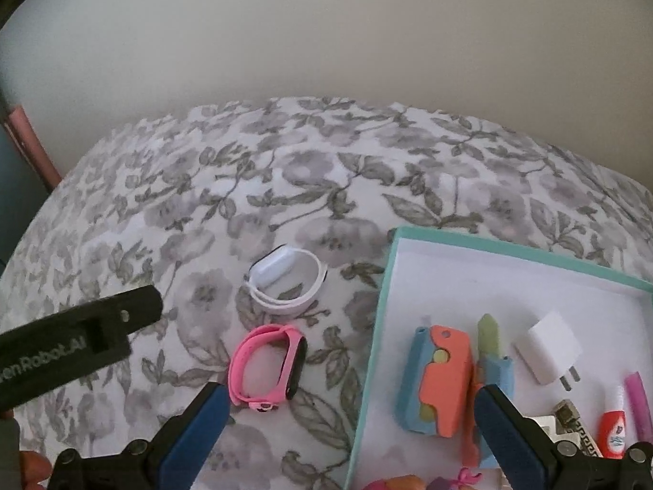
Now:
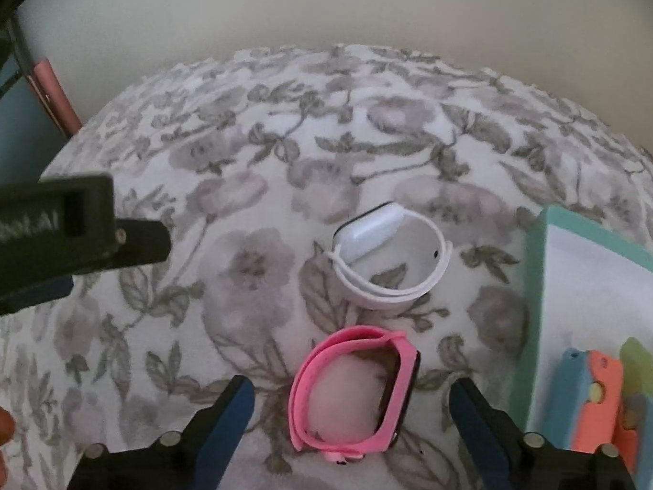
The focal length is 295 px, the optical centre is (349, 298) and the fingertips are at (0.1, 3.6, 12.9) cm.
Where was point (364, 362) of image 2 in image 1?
[273, 348]
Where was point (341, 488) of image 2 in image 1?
[265, 432]
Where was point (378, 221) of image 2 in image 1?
[275, 259]
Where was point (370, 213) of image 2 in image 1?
[270, 254]
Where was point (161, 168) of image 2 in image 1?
[139, 225]
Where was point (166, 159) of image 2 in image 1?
[142, 218]
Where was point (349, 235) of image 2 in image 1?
[256, 270]
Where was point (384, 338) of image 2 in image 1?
[280, 330]
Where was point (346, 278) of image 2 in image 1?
[258, 297]
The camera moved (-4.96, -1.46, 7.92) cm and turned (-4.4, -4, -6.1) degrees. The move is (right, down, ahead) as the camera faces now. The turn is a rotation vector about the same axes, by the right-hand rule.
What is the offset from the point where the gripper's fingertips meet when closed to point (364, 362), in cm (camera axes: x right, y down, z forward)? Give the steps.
Match in image 1: (273, 348)
Lens distortion: small
Corrected for the turn = (273, 348) rotated by (4.4, 4, 6.1) degrees = (292, 317)
Parallax in x = 292 - 364 = -72 px
Pixels from centre = 292 - 349 = -57 px
Depth = (focal length * move right - pixels from centre * move ahead) / parallax = (295 * (-4.96) - (-57) * 7.92) / (-72) = (-1463.2 - (-451.44)) / (-72) = -1011.76 / (-72) = 14.1 cm
Right of the camera = (x - centre x) * depth / focal length = (364 - 349) * 14.1 / 295 = 0.7 cm
Down from the camera = (y - centre y) * depth / focal length = (362 - 298) * 14.1 / 295 = 3.1 cm
From the fingertips = (right, down, depth) - fingertips = (0.7, 3.1, 14.1) - (0.1, 3.6, 12.9) = (0.6, -0.5, 1.2) cm
Between the fingers? maybe
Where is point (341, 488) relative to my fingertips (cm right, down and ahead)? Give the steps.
Match in image 1: (265, 432)
Lens distortion: too large to triangulate
Depth ≈ 11.4 cm
Right of the camera ≈ -0.4 cm
Down from the camera ≈ 8.6 cm
From the fingertips = (right, down, depth) - fingertips = (-0.4, 8.6, 11.4) - (0.1, 3.6, 12.9) = (-0.5, 5.0, -1.5) cm
Between the fingers? no
